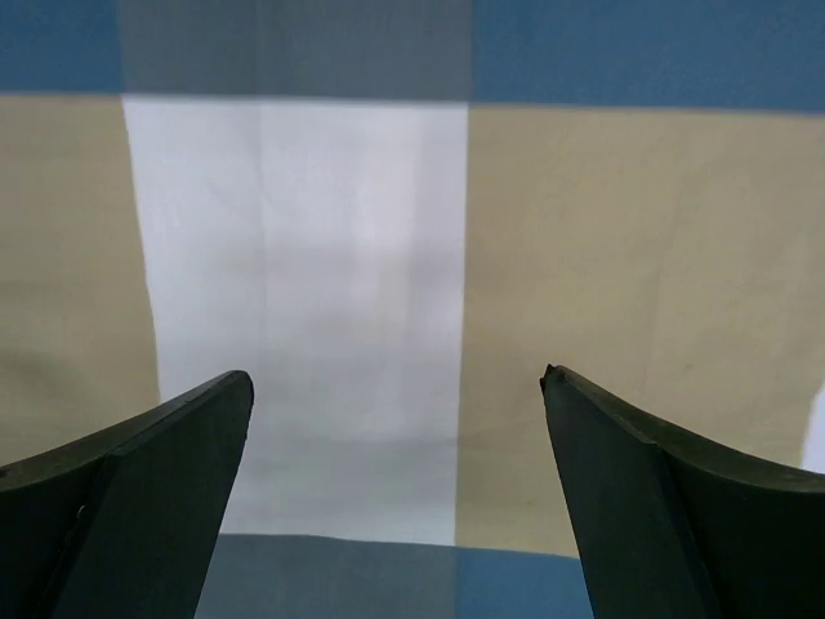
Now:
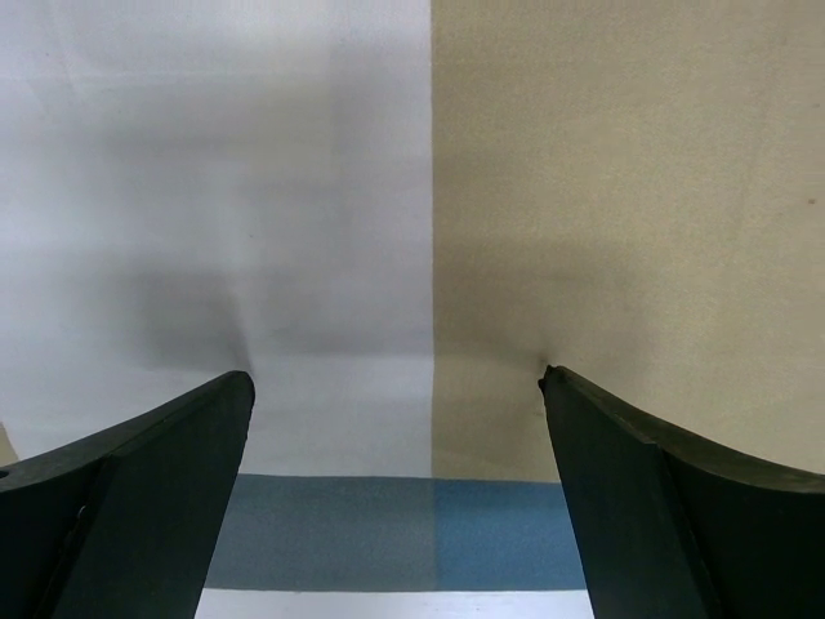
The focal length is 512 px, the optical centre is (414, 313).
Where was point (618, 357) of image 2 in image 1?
[620, 179]
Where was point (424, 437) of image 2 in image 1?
[463, 255]
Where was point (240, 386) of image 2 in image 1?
on the gripper
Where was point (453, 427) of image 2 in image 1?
[486, 245]
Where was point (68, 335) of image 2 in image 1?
[195, 149]
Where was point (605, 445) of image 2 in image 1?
on the gripper
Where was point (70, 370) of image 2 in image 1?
[188, 181]
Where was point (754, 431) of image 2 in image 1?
[741, 258]
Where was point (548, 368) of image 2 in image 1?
on the gripper
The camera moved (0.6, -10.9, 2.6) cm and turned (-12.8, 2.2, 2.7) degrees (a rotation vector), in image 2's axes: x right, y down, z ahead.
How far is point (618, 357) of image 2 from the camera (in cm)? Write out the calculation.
Match in image 1: (620, 179)
Lens distortion: small
Corrected for the turn = (620, 179) rotated by (12.8, -2.2, -2.7) degrees = (605, 40)
Disparity in y = 40 - 357 = -317 px
Pixels from centre = 40 - 313 = -273 px
Depth = (focal length * move down - pixels from centre * move ahead) / disparity = (512 * (-10.9) - (-273) * 2.6) / (-317) = (-5580.8 - (-709.8)) / (-317) = -4871 / (-317) = 15.4 cm
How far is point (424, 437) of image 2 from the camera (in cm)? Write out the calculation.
Match in image 1: (463, 255)
Lens distortion: small
Corrected for the turn = (463, 255) rotated by (12.8, -2.2, -2.7) degrees = (439, 133)
Disparity in y = 133 - 437 = -304 px
Pixels from centre = 133 - 313 = -180 px
Depth = (focal length * move down - pixels from centre * move ahead) / disparity = (512 * (-10.9) - (-180) * 2.6) / (-304) = (-5580.8 - (-468)) / (-304) = -5112.8 / (-304) = 16.8 cm
